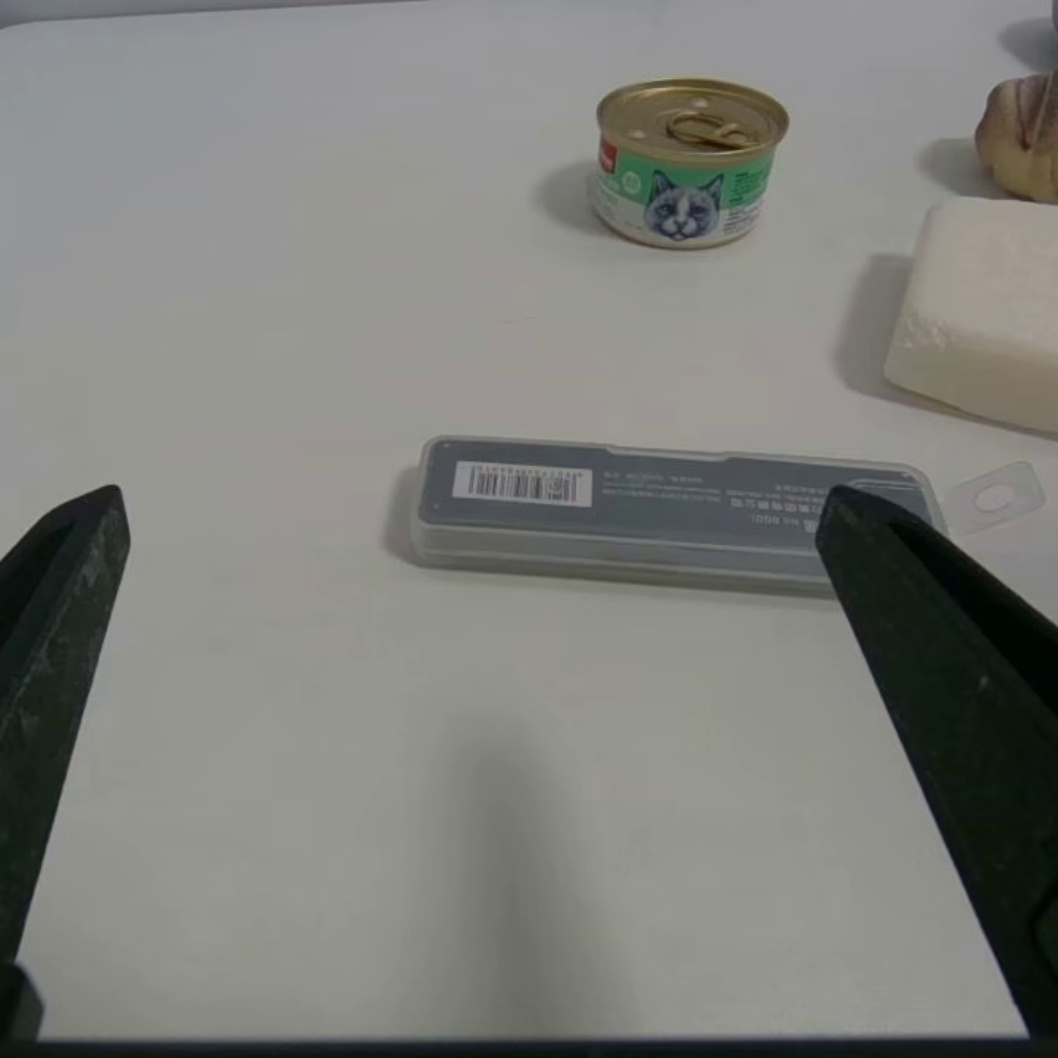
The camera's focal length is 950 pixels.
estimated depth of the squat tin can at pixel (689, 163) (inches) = 12
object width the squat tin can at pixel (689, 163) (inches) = 2
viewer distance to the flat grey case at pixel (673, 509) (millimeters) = 224
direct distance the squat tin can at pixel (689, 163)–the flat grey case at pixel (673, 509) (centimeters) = 15
